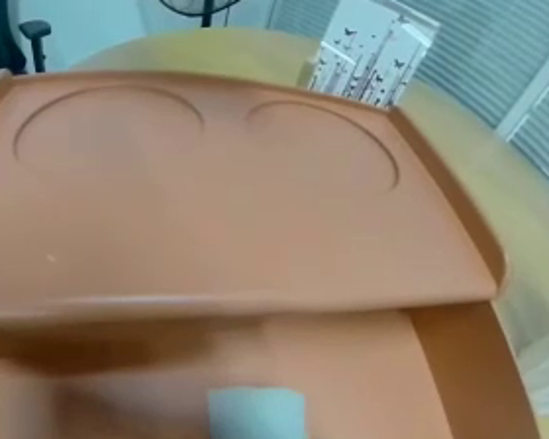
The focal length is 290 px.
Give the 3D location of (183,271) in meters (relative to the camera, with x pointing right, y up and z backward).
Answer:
(-0.026, -0.014, -0.082)

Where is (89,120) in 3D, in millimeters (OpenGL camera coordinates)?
(-81, 49, -123)

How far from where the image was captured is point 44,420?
0.264 ft

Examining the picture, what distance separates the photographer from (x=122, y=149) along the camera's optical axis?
11.3 centimetres

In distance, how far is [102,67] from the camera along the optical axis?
0.33 meters

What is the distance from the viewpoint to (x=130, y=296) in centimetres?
7.2

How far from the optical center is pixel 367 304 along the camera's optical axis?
0.314 feet

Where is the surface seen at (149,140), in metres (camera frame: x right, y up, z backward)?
(-0.051, 0.035, -0.121)

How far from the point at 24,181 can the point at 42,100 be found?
6.3 centimetres

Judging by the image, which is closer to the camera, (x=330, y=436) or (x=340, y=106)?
(x=330, y=436)

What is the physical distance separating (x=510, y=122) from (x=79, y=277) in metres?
0.94

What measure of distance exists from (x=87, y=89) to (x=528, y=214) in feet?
1.80

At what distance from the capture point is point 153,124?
0.13 m

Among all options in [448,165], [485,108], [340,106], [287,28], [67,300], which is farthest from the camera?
[287,28]

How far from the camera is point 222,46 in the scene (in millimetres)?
462

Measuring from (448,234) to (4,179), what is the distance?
18.9cm

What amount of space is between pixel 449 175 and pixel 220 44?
0.44m

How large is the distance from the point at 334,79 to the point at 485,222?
223mm

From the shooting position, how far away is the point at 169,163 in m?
0.11

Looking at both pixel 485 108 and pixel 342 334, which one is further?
pixel 485 108

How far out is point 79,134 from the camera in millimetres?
115

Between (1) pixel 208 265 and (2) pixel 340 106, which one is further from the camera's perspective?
(2) pixel 340 106

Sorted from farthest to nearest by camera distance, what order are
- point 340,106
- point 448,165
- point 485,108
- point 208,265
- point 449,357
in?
1. point 485,108
2. point 340,106
3. point 448,165
4. point 449,357
5. point 208,265
